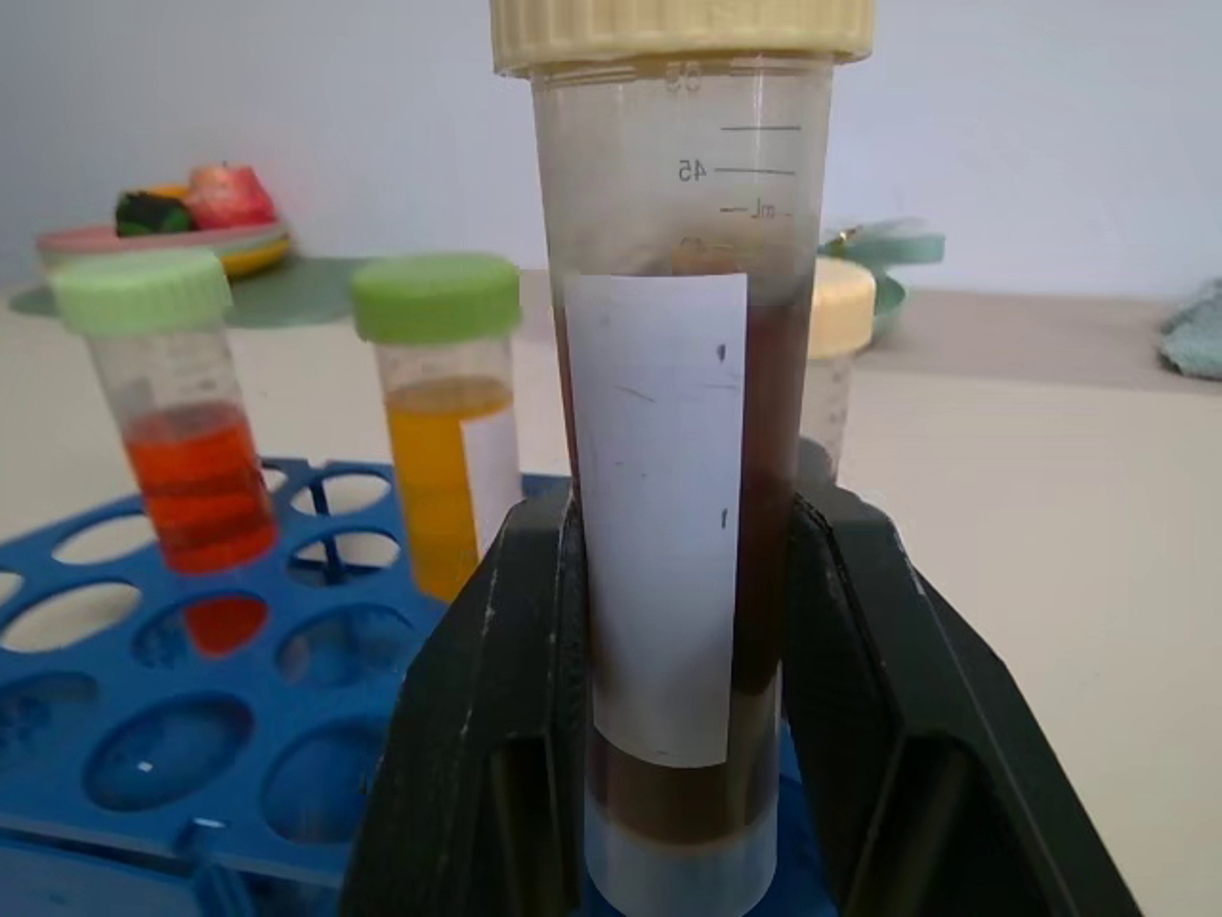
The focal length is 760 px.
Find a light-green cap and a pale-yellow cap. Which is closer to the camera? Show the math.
Light-green cap: pixel (455, 297), depth: about 16.2 cm
Pale-yellow cap: pixel (537, 33), depth: about 6.4 cm
Comparison: 6.4 < 16.2
Answer: pale-yellow cap
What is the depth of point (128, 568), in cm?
20.5
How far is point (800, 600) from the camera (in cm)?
7.9
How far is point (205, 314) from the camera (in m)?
0.18
